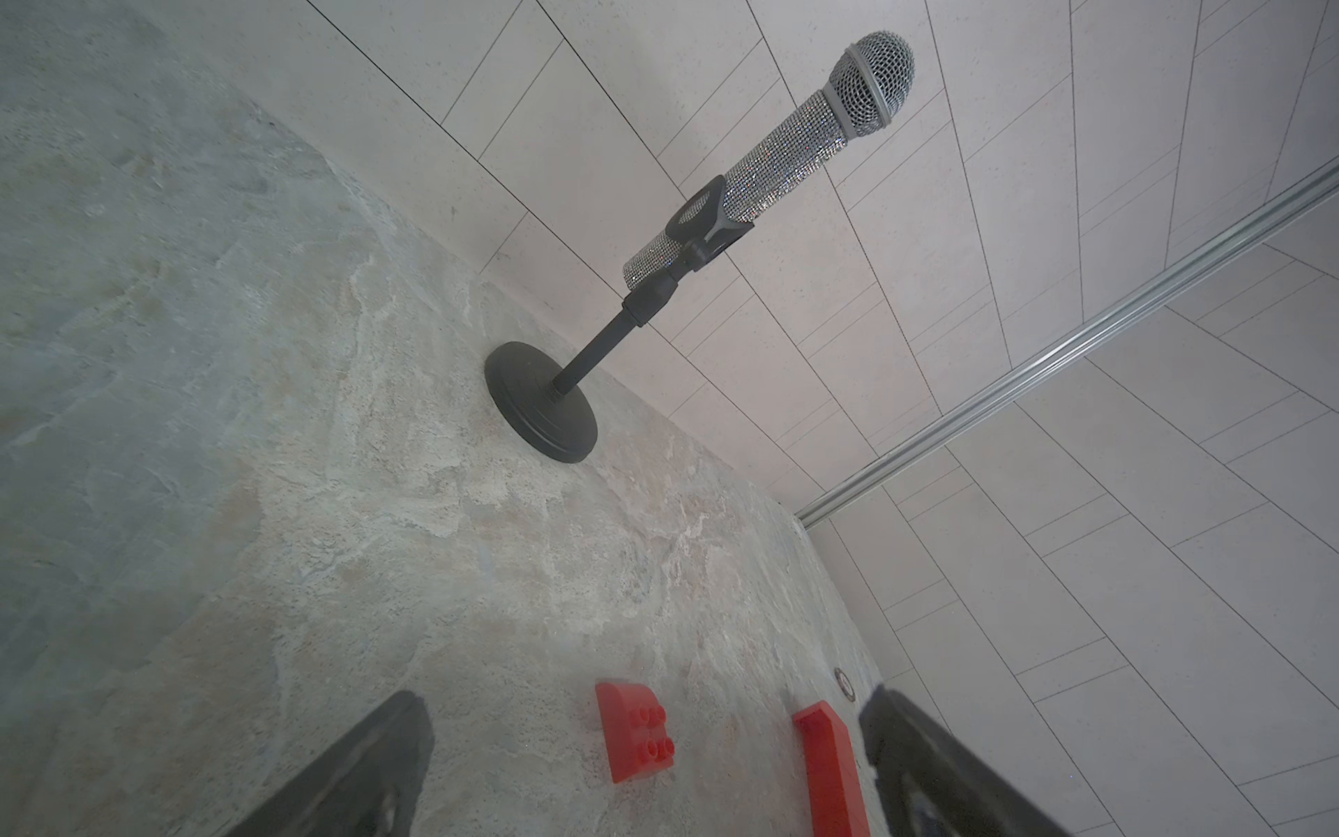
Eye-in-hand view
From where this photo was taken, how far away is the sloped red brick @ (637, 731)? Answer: 0.240 m
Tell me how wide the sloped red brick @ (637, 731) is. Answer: 0.033 m
